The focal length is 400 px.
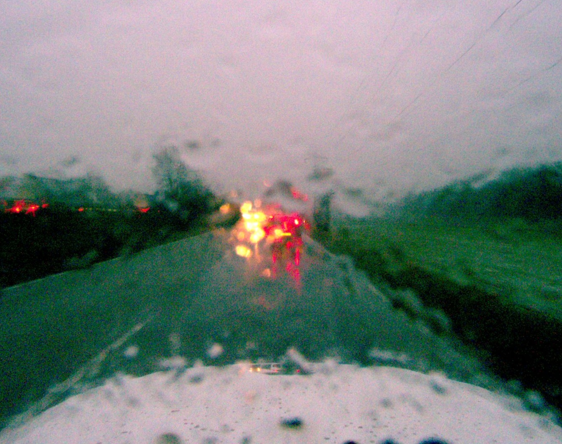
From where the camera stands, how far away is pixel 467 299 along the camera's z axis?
258 inches

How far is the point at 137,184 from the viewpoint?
257ft

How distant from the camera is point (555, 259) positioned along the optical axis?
35539 mm

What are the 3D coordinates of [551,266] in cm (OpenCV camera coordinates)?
(2047, 332, 3109)

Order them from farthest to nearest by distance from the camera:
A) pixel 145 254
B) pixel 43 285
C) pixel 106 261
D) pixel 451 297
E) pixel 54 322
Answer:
pixel 145 254 → pixel 106 261 → pixel 43 285 → pixel 451 297 → pixel 54 322

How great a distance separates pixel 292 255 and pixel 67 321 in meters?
14.2

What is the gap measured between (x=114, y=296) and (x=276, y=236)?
40.6ft

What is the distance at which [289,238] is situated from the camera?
1968cm

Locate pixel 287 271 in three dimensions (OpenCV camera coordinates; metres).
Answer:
(0.24, 2.35, 19.58)

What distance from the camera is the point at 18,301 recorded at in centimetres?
732

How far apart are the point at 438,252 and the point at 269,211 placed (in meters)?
19.4

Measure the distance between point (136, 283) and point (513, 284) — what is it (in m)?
23.7

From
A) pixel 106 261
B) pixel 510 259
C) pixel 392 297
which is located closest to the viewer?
pixel 392 297

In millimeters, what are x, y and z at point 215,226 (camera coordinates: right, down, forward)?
(-6992, 431, 41942)

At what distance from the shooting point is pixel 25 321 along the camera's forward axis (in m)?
5.93

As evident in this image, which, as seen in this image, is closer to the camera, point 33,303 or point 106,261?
point 33,303

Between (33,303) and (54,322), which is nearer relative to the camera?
(54,322)

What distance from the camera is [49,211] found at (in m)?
32.3

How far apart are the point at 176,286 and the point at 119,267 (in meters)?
3.78

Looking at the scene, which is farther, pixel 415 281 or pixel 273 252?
pixel 273 252

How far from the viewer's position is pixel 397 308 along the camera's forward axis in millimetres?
6566

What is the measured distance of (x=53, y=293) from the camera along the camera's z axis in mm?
8017

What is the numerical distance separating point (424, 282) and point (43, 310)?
7230 mm
